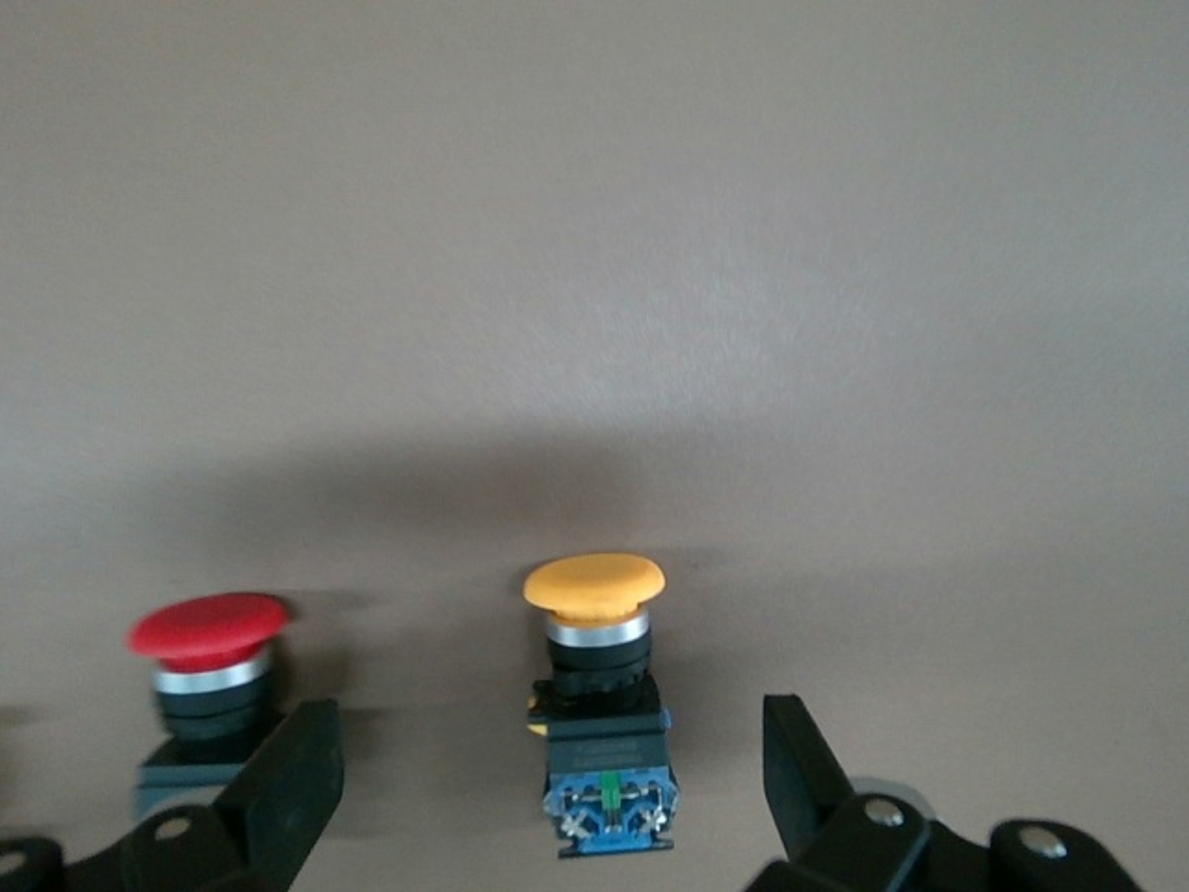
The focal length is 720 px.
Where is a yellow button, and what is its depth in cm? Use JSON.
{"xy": [587, 586], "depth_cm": 20.4}
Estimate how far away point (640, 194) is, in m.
0.22
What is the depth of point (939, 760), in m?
0.23
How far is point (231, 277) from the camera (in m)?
0.21
